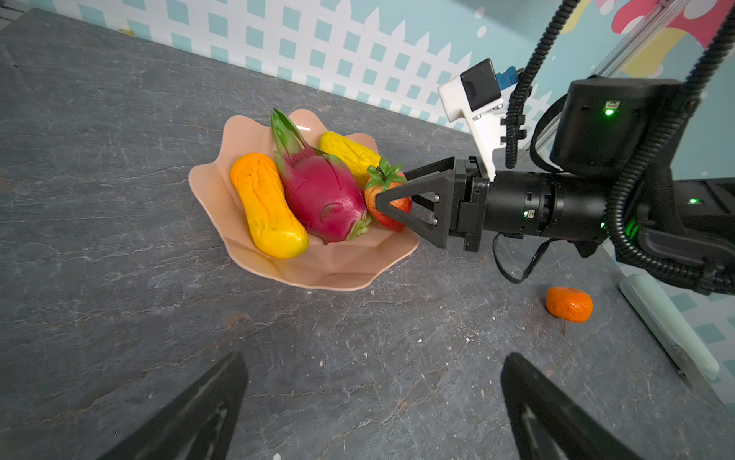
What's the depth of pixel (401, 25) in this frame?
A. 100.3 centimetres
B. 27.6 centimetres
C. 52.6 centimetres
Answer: C. 52.6 centimetres
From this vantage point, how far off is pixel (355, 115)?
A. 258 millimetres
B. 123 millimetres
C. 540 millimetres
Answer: C. 540 millimetres
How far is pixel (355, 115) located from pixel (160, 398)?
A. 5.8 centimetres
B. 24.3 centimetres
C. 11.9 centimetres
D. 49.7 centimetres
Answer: D. 49.7 centimetres
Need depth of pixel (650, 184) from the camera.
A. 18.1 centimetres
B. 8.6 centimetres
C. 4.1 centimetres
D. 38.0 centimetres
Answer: A. 18.1 centimetres
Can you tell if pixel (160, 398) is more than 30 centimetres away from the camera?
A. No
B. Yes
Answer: A. No
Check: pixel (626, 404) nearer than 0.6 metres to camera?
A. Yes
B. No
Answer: A. Yes
